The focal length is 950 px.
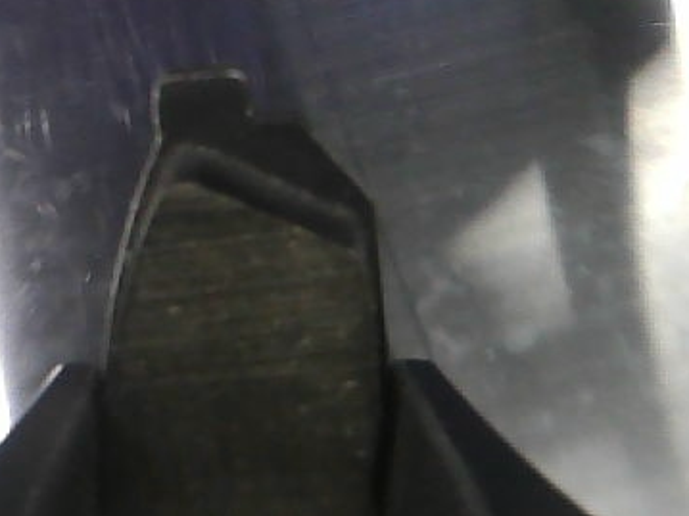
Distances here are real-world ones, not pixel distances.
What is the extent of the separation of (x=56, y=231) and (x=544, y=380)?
0.544ft

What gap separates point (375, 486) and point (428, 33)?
0.247 m

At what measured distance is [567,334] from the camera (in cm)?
32.0

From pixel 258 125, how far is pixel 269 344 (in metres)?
0.027

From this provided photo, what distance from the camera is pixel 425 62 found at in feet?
1.104

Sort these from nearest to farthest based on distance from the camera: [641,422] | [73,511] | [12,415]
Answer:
[73,511], [12,415], [641,422]

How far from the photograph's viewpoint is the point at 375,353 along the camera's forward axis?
0.365ft

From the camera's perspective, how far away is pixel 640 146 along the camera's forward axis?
338mm

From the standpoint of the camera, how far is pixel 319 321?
0.109 m

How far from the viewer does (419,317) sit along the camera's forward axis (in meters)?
0.316

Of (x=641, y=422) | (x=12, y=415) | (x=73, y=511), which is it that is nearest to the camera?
(x=73, y=511)

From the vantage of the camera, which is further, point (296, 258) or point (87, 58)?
point (87, 58)

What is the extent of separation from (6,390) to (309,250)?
8.52 inches

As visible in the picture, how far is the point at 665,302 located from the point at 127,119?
0.621ft

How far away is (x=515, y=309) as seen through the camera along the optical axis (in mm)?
320

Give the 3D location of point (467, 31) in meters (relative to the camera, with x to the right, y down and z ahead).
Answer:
(0.044, -0.081, 0.341)

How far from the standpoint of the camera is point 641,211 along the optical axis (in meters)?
0.333

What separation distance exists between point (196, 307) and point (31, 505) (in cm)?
3.1

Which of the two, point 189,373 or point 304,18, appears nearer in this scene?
point 189,373

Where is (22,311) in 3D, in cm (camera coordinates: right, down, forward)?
(-10.4, 1.8, 29.9)

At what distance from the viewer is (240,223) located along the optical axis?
106 millimetres

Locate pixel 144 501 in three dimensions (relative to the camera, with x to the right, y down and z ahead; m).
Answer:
(-0.024, 0.029, 0.114)

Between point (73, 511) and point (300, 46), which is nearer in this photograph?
point (73, 511)
